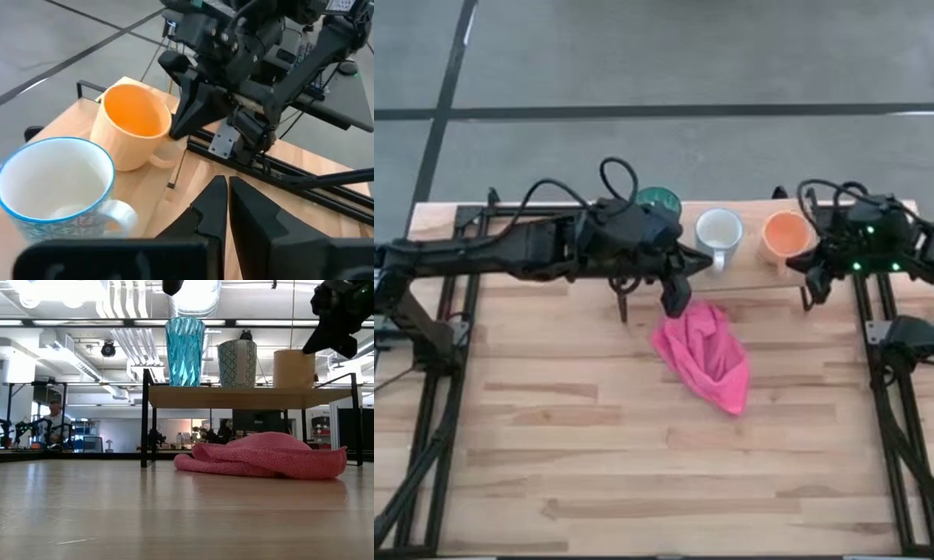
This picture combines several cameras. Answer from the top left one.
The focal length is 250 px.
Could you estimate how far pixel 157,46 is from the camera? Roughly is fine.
It's roughly 286 centimetres from the lens.
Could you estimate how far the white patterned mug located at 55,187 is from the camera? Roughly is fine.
It's roughly 24 centimetres from the lens.
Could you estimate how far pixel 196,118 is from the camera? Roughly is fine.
It's roughly 31 centimetres from the lens.
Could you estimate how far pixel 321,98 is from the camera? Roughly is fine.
It's roughly 80 centimetres from the lens.
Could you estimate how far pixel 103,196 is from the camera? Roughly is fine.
It's roughly 20 centimetres from the lens.
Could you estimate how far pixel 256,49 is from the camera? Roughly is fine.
It's roughly 30 centimetres from the lens.
